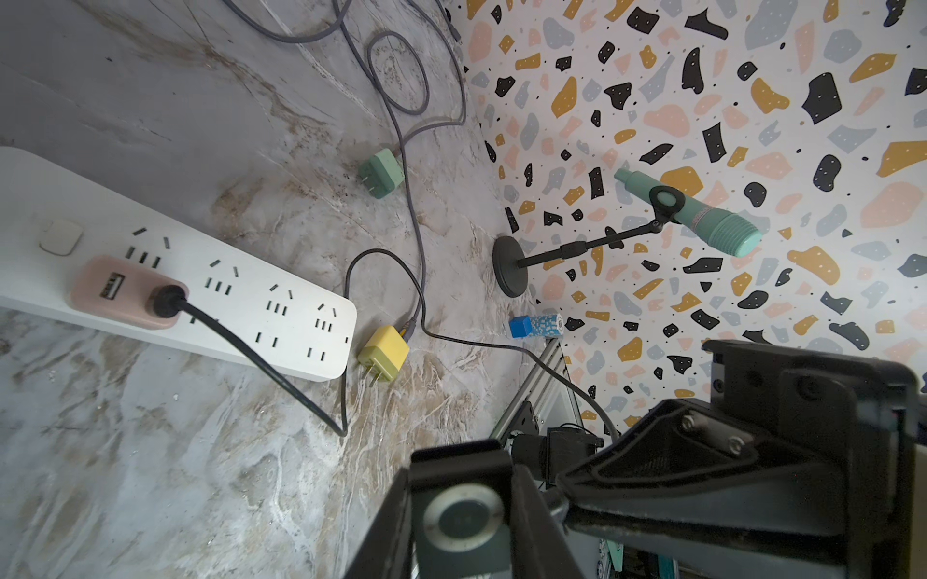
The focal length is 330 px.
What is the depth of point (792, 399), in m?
0.12
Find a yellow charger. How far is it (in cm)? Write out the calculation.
Position in the image: (384, 354)
Edge pixels: (368, 340), (402, 365)
Span in pixels = sqrt((402 - 368)^2 + (365 - 340)^2) = 42 px
Real span ≈ 4.5 cm
Distance = focal length * real span / span in pixels = 330 * 4.5 / 42 = 35.4 cm
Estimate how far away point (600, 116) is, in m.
0.60
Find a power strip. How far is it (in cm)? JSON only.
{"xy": [294, 320], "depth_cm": 27.4}
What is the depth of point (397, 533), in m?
0.07
